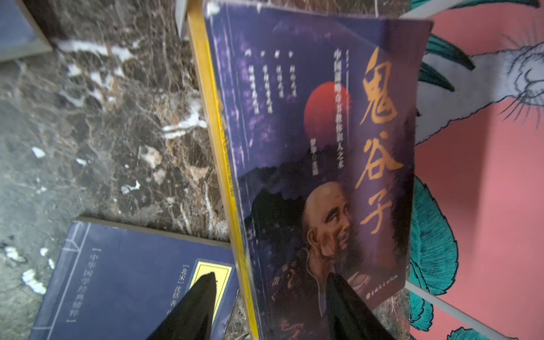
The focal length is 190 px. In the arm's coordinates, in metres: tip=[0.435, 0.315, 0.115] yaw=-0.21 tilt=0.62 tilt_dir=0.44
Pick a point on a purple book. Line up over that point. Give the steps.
Purple book: at (309, 118)
Spot straight below the gripper: (249, 264)
Gap right in the image ~ 0.036 m
Gap up in the image ~ 0.080 m
Image right, in the arm's axes = (cos(yaw), sin(yaw)) = (cos(-0.21), sin(-0.21)) = (0.978, -0.208)
Image up, in the arm's axes = (-sin(yaw), cos(yaw)) = (0.208, 0.978)
Move = gap right * image right + gap up * image up = 0.036 * (0.978, -0.208) + 0.080 * (0.208, 0.978) = (0.052, 0.071) m
New position = tip + move = (0.435, 0.315) + (0.052, 0.071) = (0.487, 0.386) m
Length of the move = sqrt(0.052**2 + 0.071**2) = 0.088 m
Lined up to begin with (within 0.02 m)? 0.088 >= 0.02, so no
